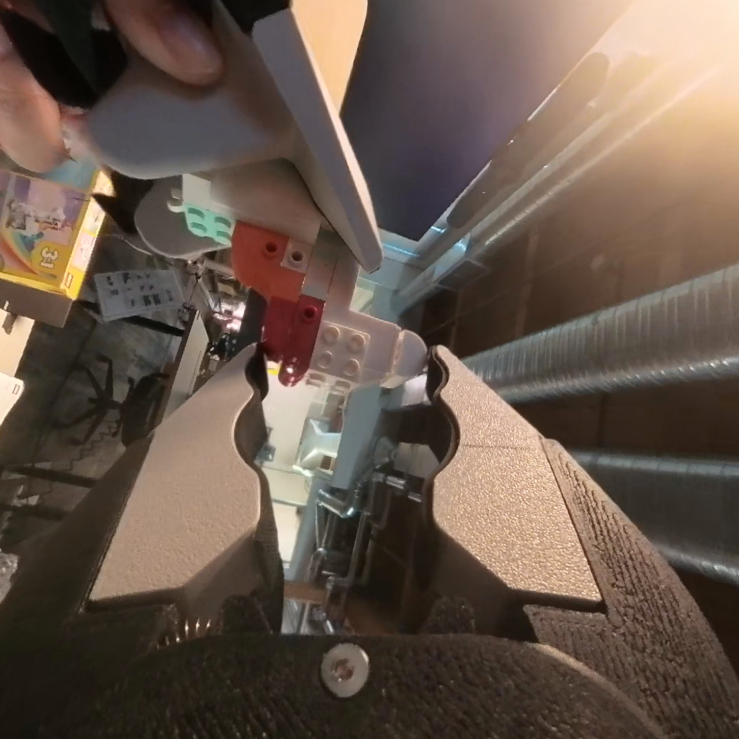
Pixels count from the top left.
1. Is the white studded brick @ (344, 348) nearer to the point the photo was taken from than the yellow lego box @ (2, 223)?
Yes
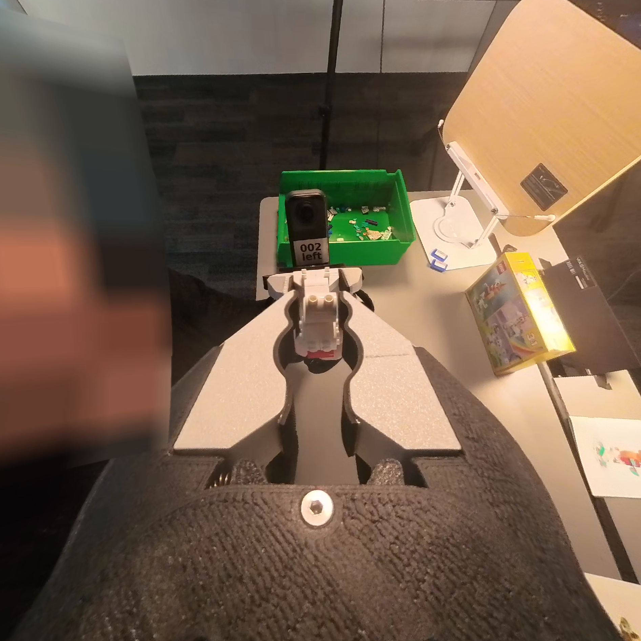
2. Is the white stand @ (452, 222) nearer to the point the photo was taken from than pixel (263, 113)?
Yes
